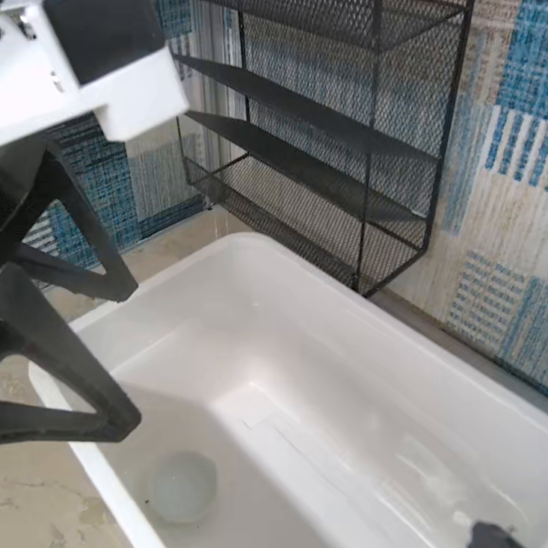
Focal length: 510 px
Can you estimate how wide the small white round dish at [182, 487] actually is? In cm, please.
6.2 centimeters.
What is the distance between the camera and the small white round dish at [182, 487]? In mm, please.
476 millimeters.
